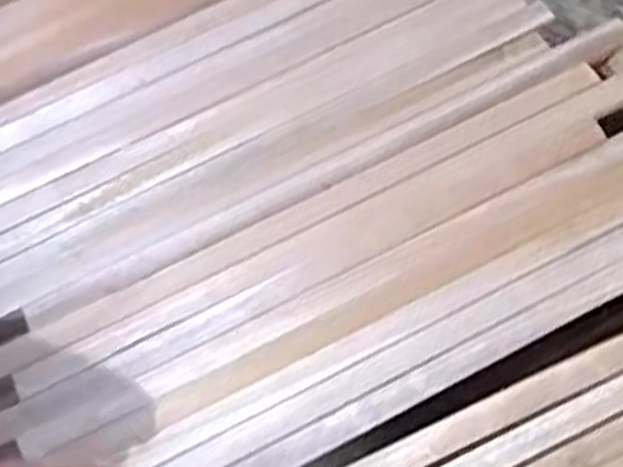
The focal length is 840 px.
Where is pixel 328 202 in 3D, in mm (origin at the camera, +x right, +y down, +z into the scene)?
(9, -24, 610)

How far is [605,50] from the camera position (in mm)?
678

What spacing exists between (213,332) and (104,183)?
13.5cm

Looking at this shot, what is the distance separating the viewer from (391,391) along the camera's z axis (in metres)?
0.581

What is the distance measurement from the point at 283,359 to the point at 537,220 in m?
0.203

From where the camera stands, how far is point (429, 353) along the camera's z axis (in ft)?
1.932

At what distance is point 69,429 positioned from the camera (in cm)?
55.6

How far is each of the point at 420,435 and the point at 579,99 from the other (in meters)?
0.271

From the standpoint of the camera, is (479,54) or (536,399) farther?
(479,54)

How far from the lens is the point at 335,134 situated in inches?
24.66

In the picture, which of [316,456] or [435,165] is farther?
[435,165]

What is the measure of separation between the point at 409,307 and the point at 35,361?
25.6 centimetres

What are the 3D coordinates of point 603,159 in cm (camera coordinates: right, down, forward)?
(20.5, -5.7, 63.7)

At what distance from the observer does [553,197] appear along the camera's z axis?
0.625 metres

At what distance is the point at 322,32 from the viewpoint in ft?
2.125

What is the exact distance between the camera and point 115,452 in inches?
21.76

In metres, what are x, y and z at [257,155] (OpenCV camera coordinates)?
(-0.042, -0.059, 0.618)

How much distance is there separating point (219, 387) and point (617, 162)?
0.325 metres

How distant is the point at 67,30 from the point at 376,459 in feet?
1.242

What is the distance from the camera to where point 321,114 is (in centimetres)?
62.9
